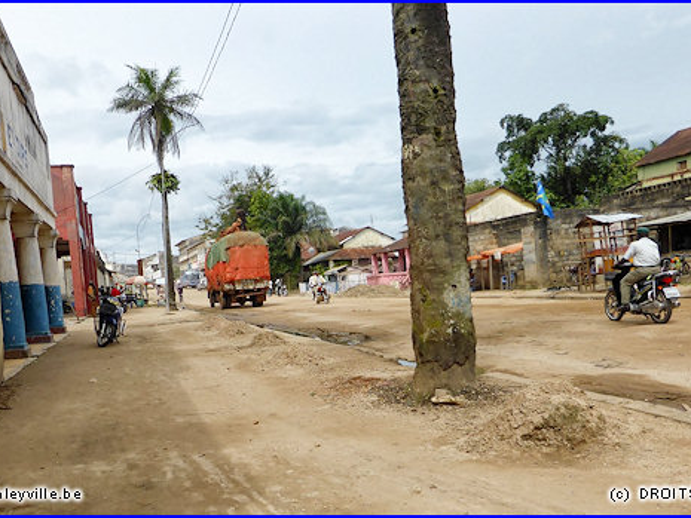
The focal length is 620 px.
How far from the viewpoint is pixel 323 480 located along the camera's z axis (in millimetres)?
3660

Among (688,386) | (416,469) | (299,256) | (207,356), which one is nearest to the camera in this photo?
(416,469)

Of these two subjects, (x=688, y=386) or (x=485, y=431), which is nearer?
(x=485, y=431)

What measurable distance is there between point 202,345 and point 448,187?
7773 mm

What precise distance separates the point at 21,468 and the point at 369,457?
232 cm

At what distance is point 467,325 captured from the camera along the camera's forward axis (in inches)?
218

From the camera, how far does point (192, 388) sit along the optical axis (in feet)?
23.4

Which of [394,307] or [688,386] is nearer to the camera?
[688,386]

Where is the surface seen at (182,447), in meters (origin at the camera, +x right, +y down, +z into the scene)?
(-1.19, 1.37, 4.51)

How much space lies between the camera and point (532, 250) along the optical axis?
86.6 feet

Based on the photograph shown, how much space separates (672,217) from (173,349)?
59.5ft

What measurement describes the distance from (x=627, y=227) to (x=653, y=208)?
3.65 feet

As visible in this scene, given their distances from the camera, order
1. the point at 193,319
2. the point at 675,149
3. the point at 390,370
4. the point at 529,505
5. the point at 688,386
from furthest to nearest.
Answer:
the point at 675,149 → the point at 193,319 → the point at 390,370 → the point at 688,386 → the point at 529,505

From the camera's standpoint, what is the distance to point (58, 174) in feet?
85.6

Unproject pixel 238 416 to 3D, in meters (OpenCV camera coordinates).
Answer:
(-0.96, 1.41, 5.56)

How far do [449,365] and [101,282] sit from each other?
48966 mm

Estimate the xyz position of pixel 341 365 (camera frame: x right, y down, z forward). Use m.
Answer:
(-0.06, 1.39, 7.99)

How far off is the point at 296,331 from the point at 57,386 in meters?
7.34

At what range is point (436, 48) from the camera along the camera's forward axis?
219 inches

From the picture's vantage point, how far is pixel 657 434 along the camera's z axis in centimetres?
424

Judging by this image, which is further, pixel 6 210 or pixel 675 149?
pixel 675 149

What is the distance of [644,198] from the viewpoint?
22839 mm

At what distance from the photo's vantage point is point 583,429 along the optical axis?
410 cm
